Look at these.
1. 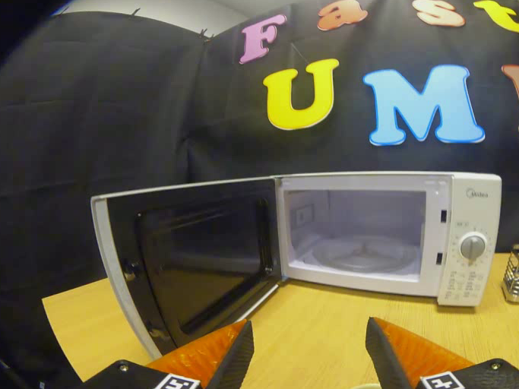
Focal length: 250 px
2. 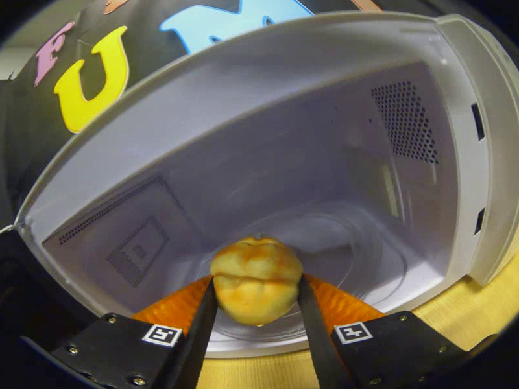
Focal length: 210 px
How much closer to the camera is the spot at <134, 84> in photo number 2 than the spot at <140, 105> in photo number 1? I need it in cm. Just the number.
62.0
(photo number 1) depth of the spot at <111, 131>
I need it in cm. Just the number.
88.4
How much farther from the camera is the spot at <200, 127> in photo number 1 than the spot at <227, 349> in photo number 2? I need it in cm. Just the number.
97.1
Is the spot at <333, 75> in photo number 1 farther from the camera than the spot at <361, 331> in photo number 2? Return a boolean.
True
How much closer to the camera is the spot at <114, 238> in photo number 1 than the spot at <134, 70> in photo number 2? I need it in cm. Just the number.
14.6
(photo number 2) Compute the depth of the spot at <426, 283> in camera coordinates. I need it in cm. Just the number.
12.3
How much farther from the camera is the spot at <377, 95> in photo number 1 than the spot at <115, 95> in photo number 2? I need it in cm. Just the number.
28.7
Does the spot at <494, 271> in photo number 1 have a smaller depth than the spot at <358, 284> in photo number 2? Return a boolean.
False
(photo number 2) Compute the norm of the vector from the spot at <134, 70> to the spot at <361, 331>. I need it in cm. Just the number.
57.7
